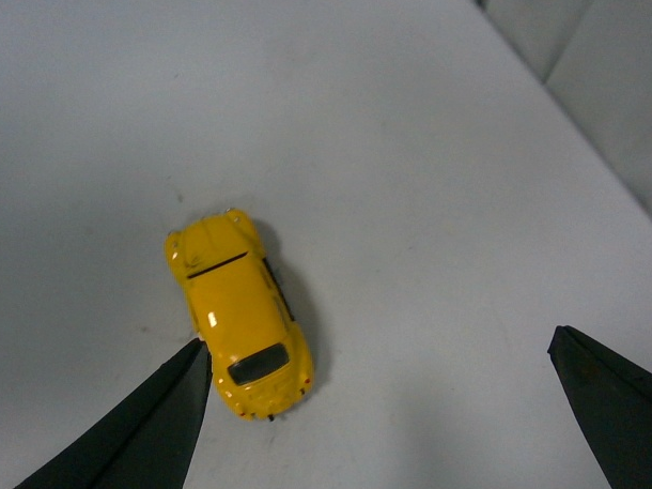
The segment joining the toy at (241, 316) and the spot at pixel (203, 94) has a length of 168 millimeters.
In camera coordinates, the toy at (241, 316) has a depth of 183 millimeters.
Measured in 3D, the distance from the spot at pixel (336, 259) to the spot at pixel (276, 477) is 111 millimeters.
From where the picture was taken, the spot at pixel (336, 259) is about 236 millimeters away.
Checking the spot at pixel (276, 477) against the spot at pixel (547, 258), the one with less depth is the spot at pixel (276, 477).
Along the camera's viewing axis, the spot at pixel (234, 345) is 179 millimeters out.
The estimated distance from the spot at pixel (547, 258) to the spot at pixel (234, 345) is 181 millimeters.
Along the camera's viewing axis, the spot at pixel (490, 49) is 308 millimeters out.
